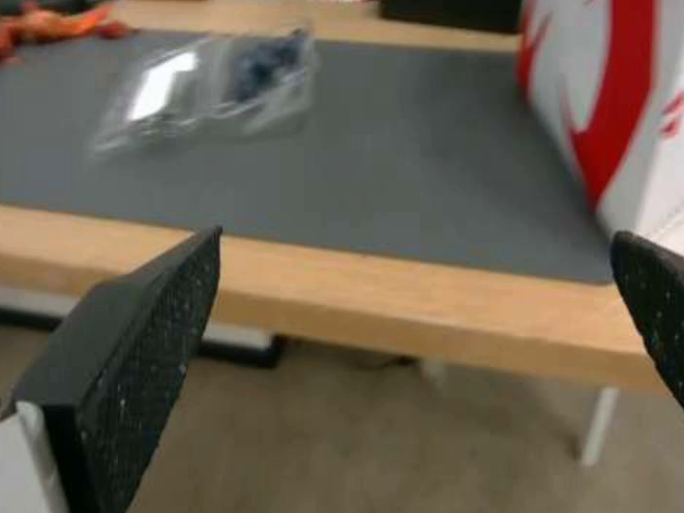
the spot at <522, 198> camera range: 0.349m.
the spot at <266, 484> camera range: 1.064m.
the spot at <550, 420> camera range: 1.145m.
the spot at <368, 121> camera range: 0.457m.
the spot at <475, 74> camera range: 0.546m.
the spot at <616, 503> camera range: 1.001m.
